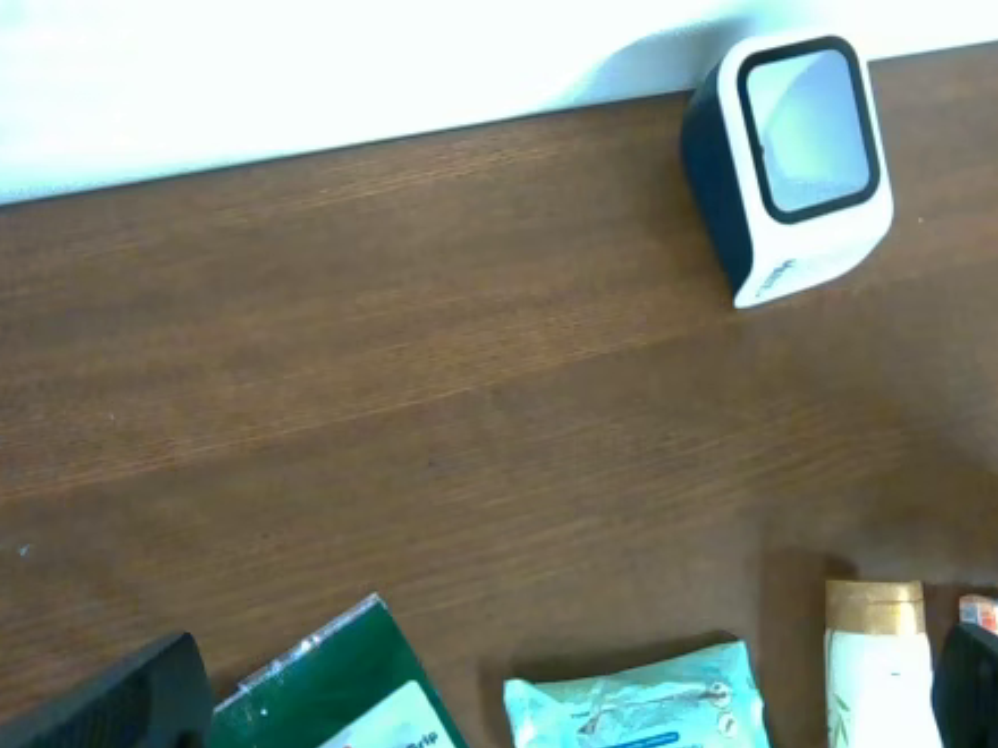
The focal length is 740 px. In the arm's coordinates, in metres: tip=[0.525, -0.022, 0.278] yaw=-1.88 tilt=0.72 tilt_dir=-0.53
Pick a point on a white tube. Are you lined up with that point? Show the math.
White tube: pixel (883, 744)
Going straight down, the gripper lands at: (466, 609)
Error right in the image ≈ 0.200 m
Error up in the image ≈ -0.063 m
Image right, in the arm's axes = (cos(yaw), sin(yaw)) = (cos(-1.88), sin(-1.88)) = (-0.304, -0.953)
Image up, in the arm's axes = (-sin(yaw), cos(yaw)) = (0.953, -0.304)
Move = error right · image right + error up · image up = 0.200 · (-0.304, -0.953) + (-0.063) · (0.953, -0.304) = (-0.121, -0.171) m
New position = tip + move = (0.525, -0.022) + (-0.121, -0.171) = (0.404, -0.193) m
Length of the move = √((-0.121)² + (-0.171)²) = 0.209 m
Lined up (within 0.02 m)? 0.209 ≥ 0.02, so no
